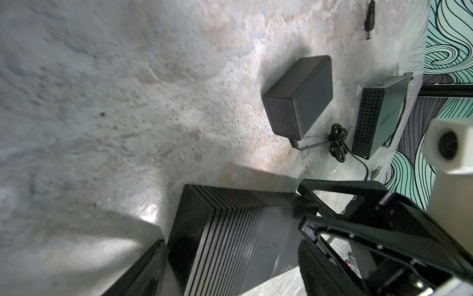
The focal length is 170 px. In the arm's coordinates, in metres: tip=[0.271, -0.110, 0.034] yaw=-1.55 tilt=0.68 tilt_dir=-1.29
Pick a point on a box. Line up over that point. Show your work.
Box: at (225, 205)
Spot straight below the gripper: (231, 248)
Error right in the image ~ -0.002 m
Error up in the image ~ 0.026 m
Image right, in the arm's axes = (cos(yaw), sin(yaw)) = (cos(-1.55), sin(-1.55)) = (0.021, -1.000)
Image up, in the arm's axes = (-sin(yaw), cos(yaw)) = (1.000, 0.021)
Move = error right * image right + error up * image up = -0.002 * (0.021, -1.000) + 0.026 * (1.000, 0.021) = (0.026, 0.003) m
New position = tip + move = (0.271, -0.110) + (0.026, 0.003) = (0.297, -0.107) m
Length of the move = sqrt(0.026**2 + 0.003**2) = 0.026 m
Already lined up (within 0.02 m)? 0.026 >= 0.02, so no
